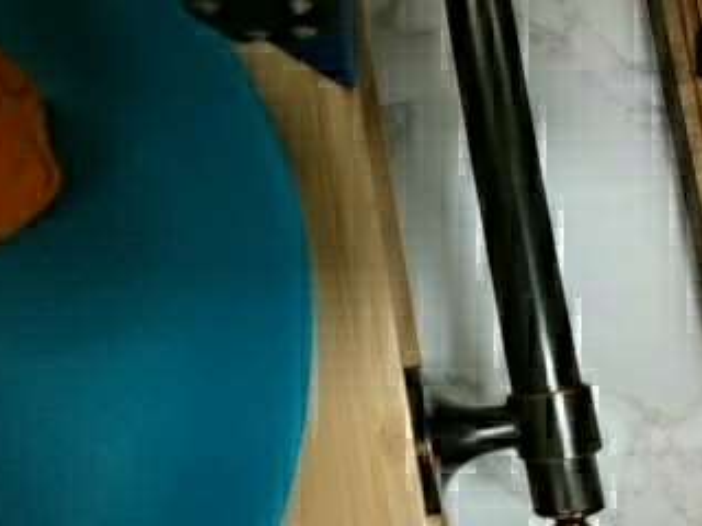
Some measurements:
Prompt: How far from the camera would you say point <433, 62> is?
1. 30.7 cm
2. 59.6 cm
Response: 1

Prompt: If you measured straight from point <564, 185> to point <321, 487> with a ruler, what would you get?
1. 38.7 cm
2. 18.5 cm
3. 80.6 cm
Response: 2

Prompt: Would you say point <637, 286> or point <97, 489> is farther from the camera?
1. point <97, 489>
2. point <637, 286>
Response: 2

Prompt: Distance of point <356, 316> from the lens?
1. 16.8 cm
2. 36.1 cm
Response: 1

Prompt: depth from camera for point <321, 487>
1. 16.6 cm
2. 26.4 cm
3. 10.4 cm
4. 6.5 cm
Response: 1

Prompt: Depth reading at point <330, 108>?
1. 24.9 cm
2. 17.3 cm
3. 35.9 cm
Response: 2

Prompt: Estimate how far from the lens point <564, 185> is.
1. 63.1 cm
2. 13.6 cm
3. 135.7 cm
4. 29.3 cm
Response: 4

Prompt: How far would I have to move to get from point <356, 316> to point <97, 489> in a straight line?
1. 7.5 cm
2. 15.1 cm
Response: 1

